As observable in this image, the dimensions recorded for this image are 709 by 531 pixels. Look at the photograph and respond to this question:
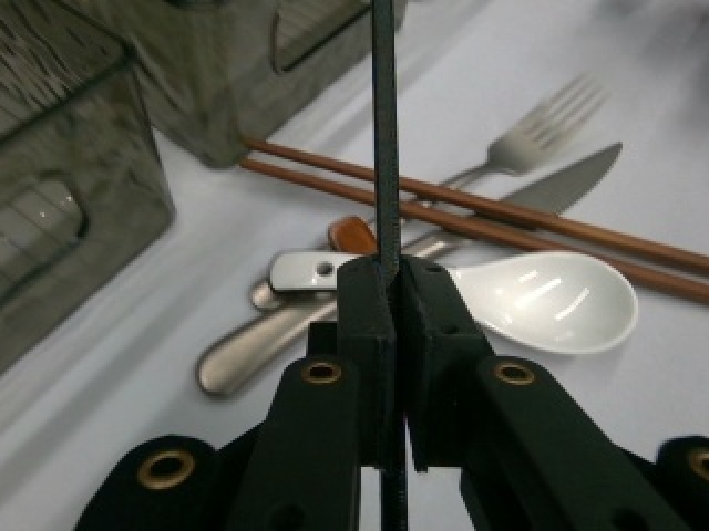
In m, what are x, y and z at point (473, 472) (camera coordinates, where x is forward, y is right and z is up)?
(0.073, 0.018, -0.031)

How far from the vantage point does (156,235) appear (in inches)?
7.28

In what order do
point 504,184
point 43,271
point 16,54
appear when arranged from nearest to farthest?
1. point 43,271
2. point 16,54
3. point 504,184

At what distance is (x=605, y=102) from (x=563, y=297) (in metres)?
0.143

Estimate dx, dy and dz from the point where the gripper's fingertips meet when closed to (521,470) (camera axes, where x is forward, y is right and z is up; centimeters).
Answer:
(-5.8, 1.2, -1.6)

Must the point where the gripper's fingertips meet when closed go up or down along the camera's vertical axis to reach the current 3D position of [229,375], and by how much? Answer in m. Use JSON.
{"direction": "down", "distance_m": 0.030}

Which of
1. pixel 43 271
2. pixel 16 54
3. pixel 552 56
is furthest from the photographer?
pixel 552 56

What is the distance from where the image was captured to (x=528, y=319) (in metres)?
0.179

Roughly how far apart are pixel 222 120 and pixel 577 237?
0.154 meters

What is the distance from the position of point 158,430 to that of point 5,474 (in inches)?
1.76

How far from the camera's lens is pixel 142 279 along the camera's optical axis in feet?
0.587

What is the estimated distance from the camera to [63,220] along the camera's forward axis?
13.8cm

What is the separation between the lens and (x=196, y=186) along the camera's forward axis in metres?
0.202

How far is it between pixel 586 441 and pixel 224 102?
0.166 metres

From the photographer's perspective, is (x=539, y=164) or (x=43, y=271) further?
(x=539, y=164)

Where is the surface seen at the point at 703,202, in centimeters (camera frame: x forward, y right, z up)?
(23.8, 17.2, 3.1)

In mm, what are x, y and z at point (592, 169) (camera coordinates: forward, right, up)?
(237, 117, 47)

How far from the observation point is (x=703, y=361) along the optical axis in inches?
7.66

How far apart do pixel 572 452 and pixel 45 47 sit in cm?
19.1

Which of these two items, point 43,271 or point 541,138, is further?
point 541,138

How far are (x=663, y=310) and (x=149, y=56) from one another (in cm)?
22.7

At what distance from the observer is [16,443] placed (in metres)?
0.147

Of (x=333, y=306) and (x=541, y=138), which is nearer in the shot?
(x=333, y=306)

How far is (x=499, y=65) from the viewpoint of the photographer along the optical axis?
0.885ft

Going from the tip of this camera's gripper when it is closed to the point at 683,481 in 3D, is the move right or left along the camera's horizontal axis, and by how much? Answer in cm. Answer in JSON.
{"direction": "right", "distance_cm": 2.9}

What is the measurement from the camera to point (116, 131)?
0.446 ft

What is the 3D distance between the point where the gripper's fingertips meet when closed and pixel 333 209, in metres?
0.099
